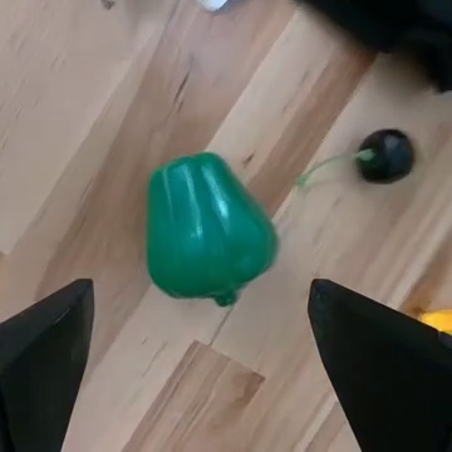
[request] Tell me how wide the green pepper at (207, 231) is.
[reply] 4.7 centimeters
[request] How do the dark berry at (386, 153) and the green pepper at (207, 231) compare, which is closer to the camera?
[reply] the green pepper
